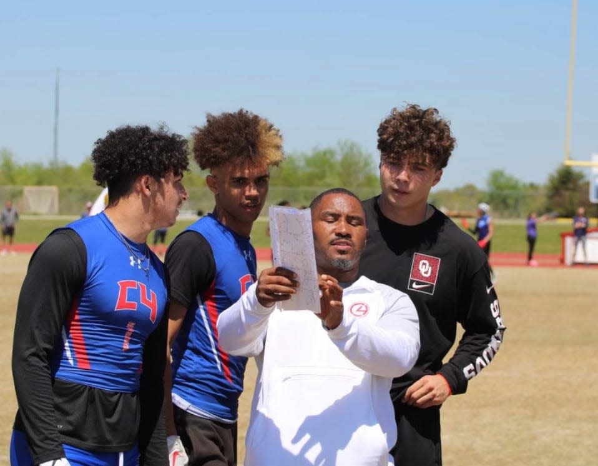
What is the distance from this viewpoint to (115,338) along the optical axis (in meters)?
3.23

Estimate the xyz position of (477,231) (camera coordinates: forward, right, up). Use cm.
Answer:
(2322, 455, 4)

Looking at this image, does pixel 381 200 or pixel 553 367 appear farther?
pixel 553 367

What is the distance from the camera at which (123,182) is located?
11.2 feet

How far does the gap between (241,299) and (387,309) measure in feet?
1.94

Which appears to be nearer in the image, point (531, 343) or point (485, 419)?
point (485, 419)

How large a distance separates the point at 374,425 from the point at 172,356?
1196mm

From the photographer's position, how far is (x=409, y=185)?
405 cm

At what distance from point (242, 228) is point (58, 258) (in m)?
1.29

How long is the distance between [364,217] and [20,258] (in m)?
28.1

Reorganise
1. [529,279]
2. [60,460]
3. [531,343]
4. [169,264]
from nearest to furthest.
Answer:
1. [60,460]
2. [169,264]
3. [531,343]
4. [529,279]

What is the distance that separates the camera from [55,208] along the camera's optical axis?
7888 cm

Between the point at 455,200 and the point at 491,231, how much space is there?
53.1 m

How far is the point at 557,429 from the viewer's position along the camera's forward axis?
810 centimetres

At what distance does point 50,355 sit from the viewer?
3.12m

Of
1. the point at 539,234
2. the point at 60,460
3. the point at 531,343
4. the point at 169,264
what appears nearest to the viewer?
the point at 60,460

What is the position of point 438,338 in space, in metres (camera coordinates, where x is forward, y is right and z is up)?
(4.04, 0.62, -0.47)

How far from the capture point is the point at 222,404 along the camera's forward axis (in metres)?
3.97

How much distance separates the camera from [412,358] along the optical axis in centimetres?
324

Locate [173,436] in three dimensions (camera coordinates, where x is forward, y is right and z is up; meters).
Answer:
(3.76, -0.52, -0.84)

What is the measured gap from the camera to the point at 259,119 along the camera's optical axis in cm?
446

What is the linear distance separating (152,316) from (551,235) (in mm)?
54314

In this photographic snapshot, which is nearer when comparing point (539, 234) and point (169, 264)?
point (169, 264)
